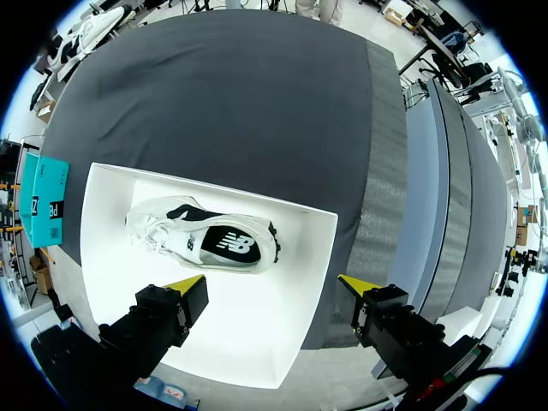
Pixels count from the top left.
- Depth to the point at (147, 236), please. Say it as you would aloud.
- nine inches
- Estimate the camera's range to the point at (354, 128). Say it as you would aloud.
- fourteen inches
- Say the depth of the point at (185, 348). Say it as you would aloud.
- twelve inches
